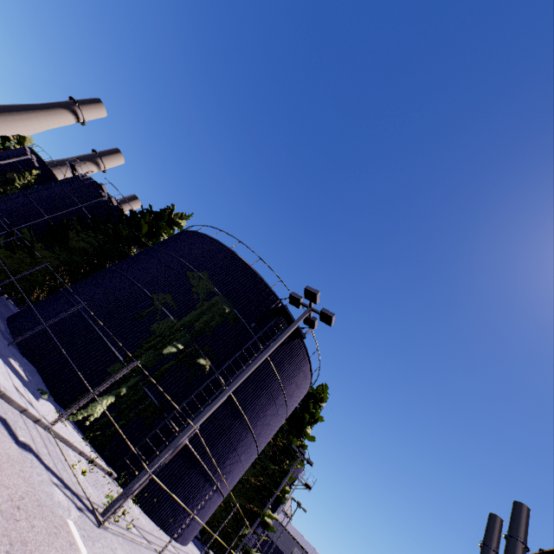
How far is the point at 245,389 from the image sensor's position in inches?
640

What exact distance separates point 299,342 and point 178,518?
1140cm

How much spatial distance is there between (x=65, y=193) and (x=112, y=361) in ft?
80.0

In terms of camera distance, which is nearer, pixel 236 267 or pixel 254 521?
pixel 236 267

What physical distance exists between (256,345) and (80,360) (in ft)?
29.6

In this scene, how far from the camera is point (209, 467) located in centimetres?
1486

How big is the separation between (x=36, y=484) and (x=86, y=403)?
7032 mm

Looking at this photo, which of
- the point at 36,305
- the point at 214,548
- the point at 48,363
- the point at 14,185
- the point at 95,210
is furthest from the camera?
the point at 14,185

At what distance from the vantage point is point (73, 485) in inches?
297

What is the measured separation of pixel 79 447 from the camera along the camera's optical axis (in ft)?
32.4

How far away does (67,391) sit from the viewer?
1238cm

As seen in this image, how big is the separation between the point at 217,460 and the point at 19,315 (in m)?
13.9

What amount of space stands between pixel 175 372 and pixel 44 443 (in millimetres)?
6652

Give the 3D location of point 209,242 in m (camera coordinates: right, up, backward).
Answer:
(-4.83, 2.46, -19.94)

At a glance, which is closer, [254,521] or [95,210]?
[254,521]

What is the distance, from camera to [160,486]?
13062mm

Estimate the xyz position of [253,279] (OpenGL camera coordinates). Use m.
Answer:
(-1.59, -0.14, -18.55)

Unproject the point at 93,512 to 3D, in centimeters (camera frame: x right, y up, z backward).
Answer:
(-490, -628, -738)

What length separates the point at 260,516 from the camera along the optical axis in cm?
2230

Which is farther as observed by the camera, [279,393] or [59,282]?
[59,282]

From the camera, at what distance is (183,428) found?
13.6 metres

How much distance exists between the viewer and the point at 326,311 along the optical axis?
12.5 meters

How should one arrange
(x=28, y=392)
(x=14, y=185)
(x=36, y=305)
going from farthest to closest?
(x=14, y=185) → (x=36, y=305) → (x=28, y=392)
